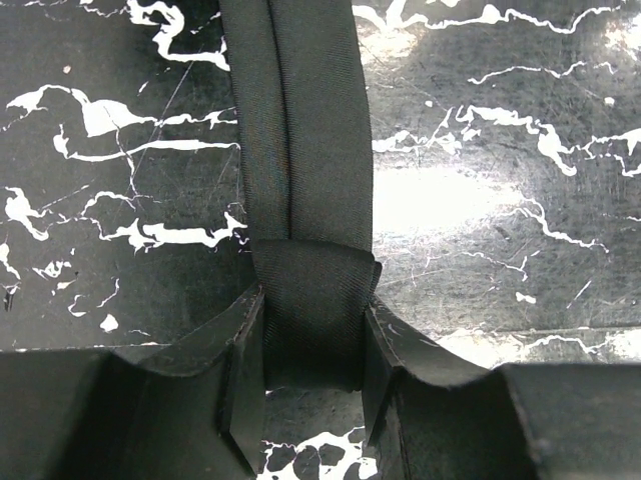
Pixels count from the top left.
- If I'm looking through this camera, how far away is the spot at pixel (327,85), in m? Round it.
= 0.15
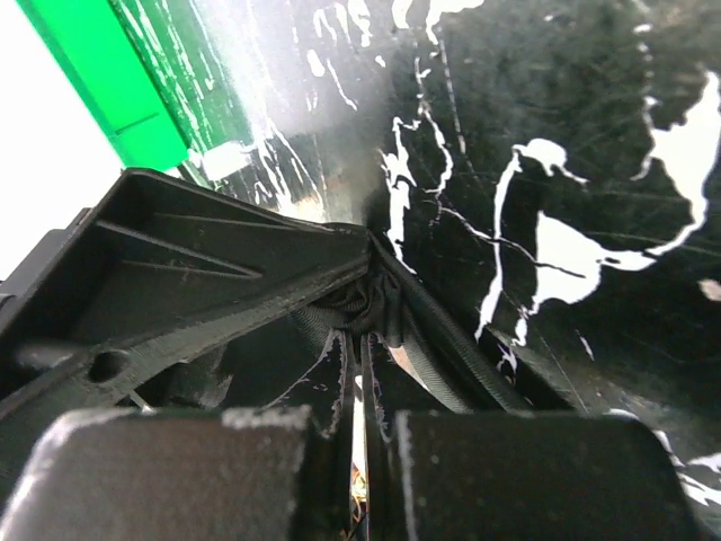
- If I'm looking through this camera, how far away is the spot at pixel (439,55), in m? Round it.
= 0.07
